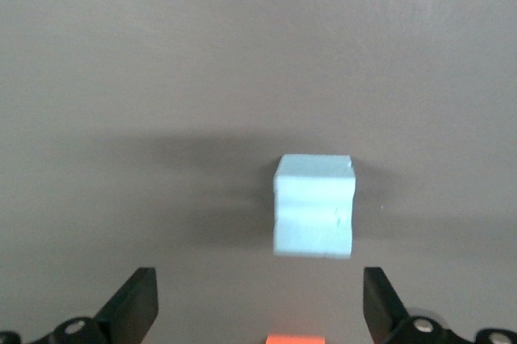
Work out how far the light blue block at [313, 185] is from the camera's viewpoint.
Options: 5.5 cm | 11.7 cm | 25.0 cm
25.0 cm
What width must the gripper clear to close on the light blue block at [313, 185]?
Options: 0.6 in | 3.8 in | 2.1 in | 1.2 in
2.1 in
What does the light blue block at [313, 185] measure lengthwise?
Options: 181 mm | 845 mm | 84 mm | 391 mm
84 mm
